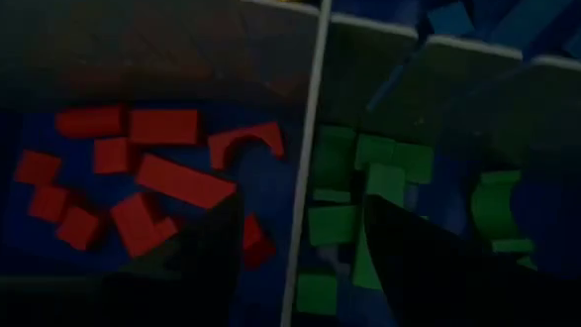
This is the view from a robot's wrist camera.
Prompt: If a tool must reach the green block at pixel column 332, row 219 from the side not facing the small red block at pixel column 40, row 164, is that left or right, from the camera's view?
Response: right

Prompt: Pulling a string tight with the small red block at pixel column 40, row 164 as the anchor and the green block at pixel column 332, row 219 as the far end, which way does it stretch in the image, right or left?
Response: right

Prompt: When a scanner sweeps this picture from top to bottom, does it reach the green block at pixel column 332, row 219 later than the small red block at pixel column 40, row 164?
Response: yes

